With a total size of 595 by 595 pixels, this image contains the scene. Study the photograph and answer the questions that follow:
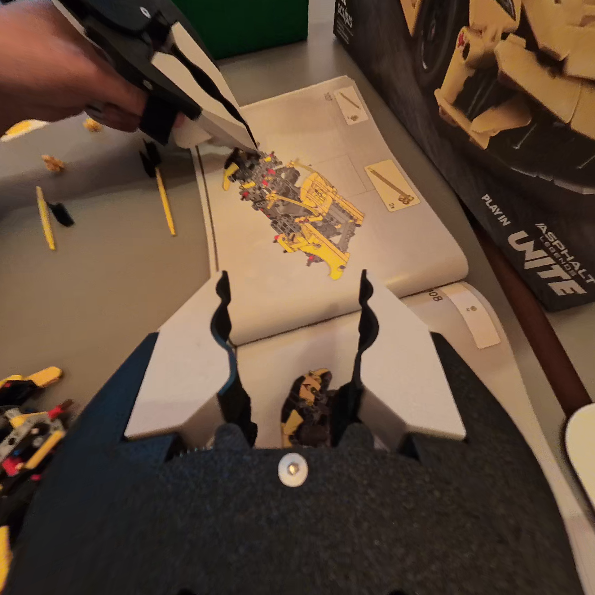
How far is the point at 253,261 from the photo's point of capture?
8.36 inches

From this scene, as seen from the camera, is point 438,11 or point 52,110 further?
point 52,110

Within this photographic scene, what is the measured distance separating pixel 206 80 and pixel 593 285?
0.325 metres

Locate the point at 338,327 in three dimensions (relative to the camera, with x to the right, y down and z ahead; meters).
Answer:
(0.031, 0.022, 0.187)

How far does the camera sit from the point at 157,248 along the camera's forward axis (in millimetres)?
241

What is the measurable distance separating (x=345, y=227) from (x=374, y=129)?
0.123 meters

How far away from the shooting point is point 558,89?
135mm

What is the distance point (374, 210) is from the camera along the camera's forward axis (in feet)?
0.727

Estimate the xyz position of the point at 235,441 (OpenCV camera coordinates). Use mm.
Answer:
(-14, 33, 57)

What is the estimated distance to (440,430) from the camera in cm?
6.0

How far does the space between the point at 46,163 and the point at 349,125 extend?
13.13 inches

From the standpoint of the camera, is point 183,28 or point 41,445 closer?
point 41,445

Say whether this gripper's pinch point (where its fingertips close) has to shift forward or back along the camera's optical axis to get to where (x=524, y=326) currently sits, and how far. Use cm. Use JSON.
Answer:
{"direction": "forward", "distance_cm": 3.8}

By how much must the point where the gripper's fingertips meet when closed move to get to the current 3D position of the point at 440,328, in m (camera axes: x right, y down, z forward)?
(0.101, 0.037, 0.023)

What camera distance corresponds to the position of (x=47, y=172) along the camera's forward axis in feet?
0.927

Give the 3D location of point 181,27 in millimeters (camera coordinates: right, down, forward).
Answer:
(-95, -220, 203)

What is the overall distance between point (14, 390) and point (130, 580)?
9.76 inches

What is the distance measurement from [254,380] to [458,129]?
24.9 cm

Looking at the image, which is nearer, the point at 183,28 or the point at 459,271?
the point at 459,271

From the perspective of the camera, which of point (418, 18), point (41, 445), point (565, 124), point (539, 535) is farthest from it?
point (418, 18)

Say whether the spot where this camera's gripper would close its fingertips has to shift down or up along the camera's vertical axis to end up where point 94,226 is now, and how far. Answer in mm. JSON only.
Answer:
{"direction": "up", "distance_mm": 57}

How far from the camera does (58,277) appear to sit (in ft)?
0.789

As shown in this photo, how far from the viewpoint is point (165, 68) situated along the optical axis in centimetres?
18.6

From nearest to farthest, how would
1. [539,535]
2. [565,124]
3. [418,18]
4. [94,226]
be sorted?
[539,535], [565,124], [418,18], [94,226]

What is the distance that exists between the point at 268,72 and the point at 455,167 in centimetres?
24.8

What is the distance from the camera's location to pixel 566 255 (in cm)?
16.1

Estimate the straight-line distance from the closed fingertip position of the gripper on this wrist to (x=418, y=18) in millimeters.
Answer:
227
